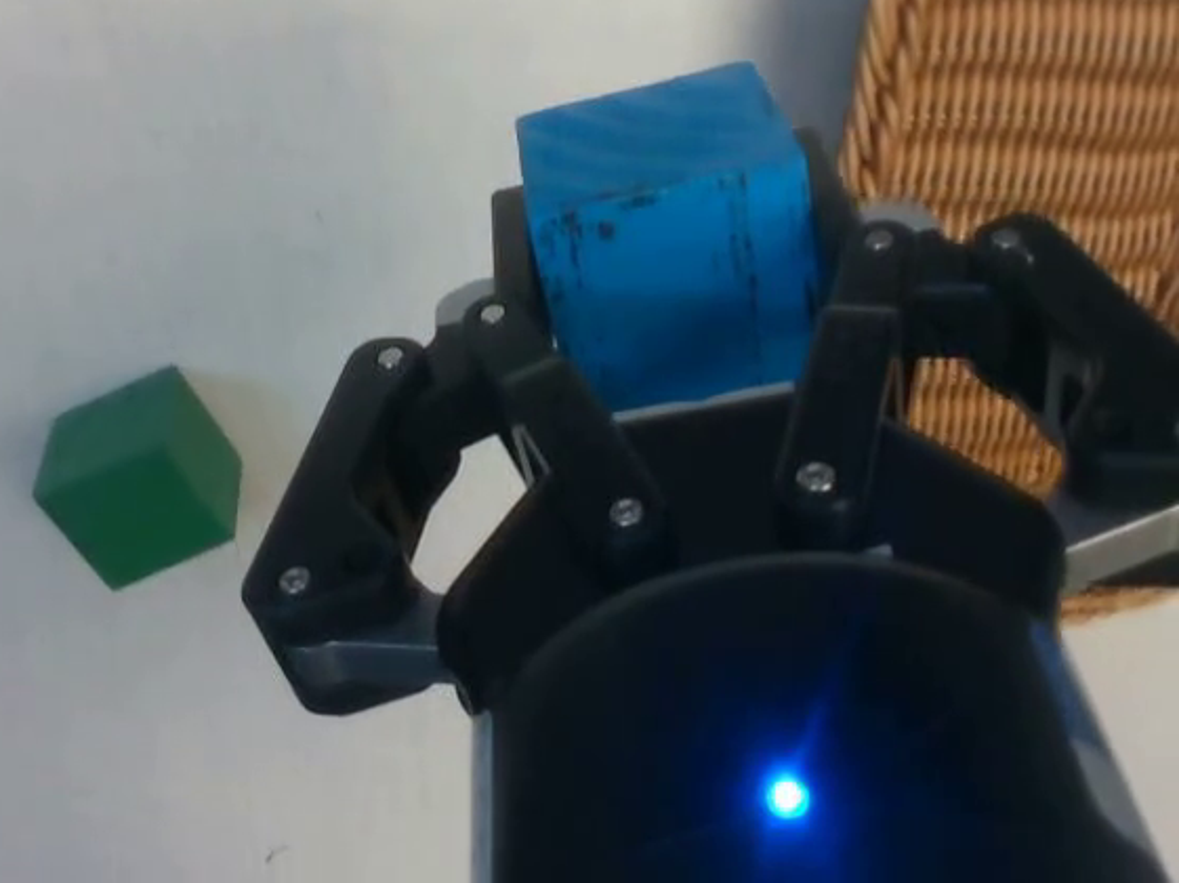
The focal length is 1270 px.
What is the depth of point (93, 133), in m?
0.42
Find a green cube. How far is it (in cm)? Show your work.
Location: (139, 478)
Endpoints: (53, 519), (227, 439)
Size in the image = sqrt((227 - 53)^2 + (519 - 439)^2) = 192 px
Real size: about 6.9 cm
Distance = focal length * real size / size in the image = 1270 * 6.9 / 192 = 45.6 cm
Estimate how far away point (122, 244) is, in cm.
43.9
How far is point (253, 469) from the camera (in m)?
0.50
